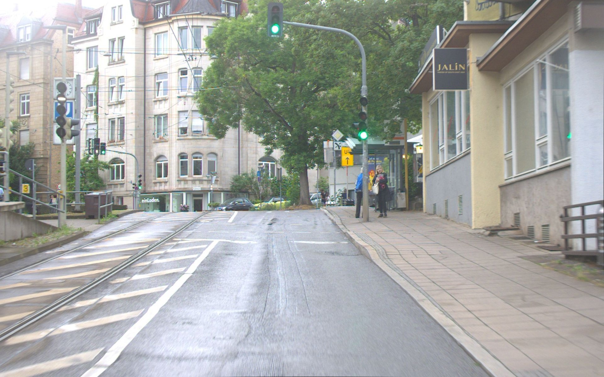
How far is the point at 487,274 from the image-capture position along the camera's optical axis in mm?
15408

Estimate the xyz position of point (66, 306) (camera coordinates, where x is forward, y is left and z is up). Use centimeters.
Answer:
(1137, 246, -128)

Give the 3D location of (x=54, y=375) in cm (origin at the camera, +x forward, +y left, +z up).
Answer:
(750, 171, -132)

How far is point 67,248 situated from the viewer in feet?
68.3

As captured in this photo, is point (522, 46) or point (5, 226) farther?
point (522, 46)

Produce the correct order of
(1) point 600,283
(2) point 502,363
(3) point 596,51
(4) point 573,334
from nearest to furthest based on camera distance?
(2) point 502,363 < (4) point 573,334 < (1) point 600,283 < (3) point 596,51

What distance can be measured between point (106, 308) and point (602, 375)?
5.45 m

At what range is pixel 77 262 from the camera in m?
17.4

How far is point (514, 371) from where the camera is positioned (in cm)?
786

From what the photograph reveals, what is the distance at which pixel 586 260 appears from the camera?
619 inches

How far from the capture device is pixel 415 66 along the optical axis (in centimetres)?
3455

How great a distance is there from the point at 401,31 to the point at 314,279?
29.7m

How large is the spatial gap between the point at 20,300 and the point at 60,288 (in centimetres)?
127

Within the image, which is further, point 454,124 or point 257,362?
point 454,124

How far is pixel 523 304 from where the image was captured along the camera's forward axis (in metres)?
11.7

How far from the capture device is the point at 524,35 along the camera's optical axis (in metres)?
21.4

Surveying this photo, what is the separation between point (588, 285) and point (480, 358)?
193 inches

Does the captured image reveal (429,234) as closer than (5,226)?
No

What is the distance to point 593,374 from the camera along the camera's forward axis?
7.78 metres

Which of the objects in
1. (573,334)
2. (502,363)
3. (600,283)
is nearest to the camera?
(502,363)

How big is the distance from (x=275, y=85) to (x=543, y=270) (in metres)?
53.8

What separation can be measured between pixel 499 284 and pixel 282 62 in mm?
55914

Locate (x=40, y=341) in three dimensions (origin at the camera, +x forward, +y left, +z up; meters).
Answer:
(8.97, 2.16, -1.29)
